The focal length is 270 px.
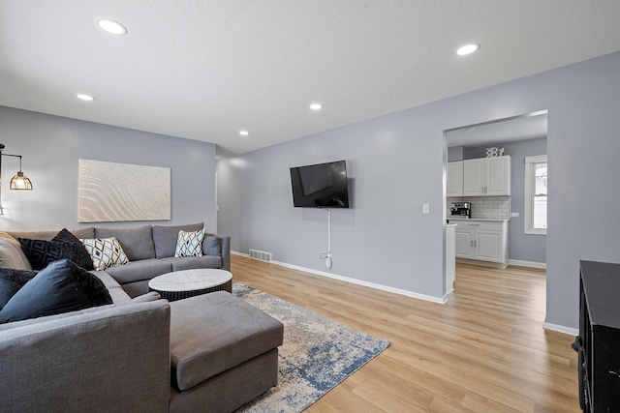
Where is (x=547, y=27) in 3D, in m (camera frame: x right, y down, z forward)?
(1.70, -1.28, 1.90)

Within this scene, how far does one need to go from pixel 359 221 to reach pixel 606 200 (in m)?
2.54

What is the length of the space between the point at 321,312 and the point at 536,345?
6.31 ft

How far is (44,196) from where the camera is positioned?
3672 mm

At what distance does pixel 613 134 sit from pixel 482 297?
220 centimetres

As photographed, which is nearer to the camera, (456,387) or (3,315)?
(3,315)

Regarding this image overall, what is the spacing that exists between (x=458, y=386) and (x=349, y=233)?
260 centimetres

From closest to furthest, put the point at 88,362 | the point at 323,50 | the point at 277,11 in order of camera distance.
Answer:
the point at 88,362 < the point at 277,11 < the point at 323,50

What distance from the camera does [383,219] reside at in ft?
12.5

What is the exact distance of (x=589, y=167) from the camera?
2348 mm

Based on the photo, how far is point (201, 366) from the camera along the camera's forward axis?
135 centimetres

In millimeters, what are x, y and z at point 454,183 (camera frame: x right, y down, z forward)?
(3134, -503, 5758)

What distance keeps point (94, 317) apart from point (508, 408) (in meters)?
2.21

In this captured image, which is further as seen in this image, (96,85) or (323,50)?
(96,85)

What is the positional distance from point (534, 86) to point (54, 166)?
19.4 ft

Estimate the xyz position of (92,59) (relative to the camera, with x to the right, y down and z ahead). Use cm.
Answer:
(-186, -126, 228)

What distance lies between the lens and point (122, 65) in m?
2.38

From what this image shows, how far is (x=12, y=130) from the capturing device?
3447 mm

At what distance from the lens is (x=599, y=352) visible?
76cm

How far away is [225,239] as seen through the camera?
157 inches

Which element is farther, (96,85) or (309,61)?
(96,85)

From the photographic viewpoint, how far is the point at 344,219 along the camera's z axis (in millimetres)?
4293

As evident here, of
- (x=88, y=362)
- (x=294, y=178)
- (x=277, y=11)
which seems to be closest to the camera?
(x=88, y=362)
